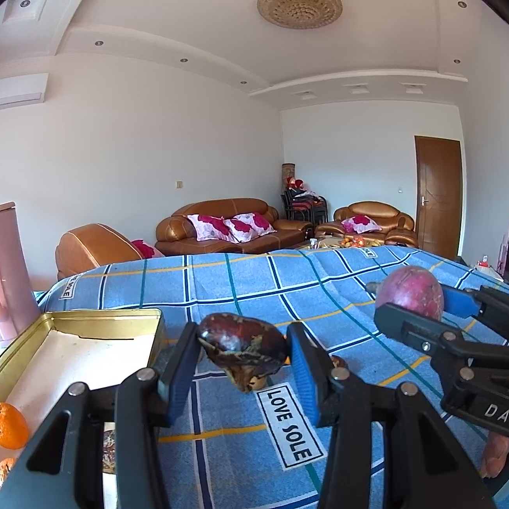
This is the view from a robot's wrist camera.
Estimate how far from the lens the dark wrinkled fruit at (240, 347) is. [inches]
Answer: 3.9in.
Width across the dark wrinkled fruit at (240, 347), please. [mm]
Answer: 40mm.
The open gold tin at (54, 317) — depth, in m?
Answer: 0.265m.
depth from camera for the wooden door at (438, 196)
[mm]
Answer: 2892mm.
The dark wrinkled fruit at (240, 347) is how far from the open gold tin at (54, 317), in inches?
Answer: 12.7in.
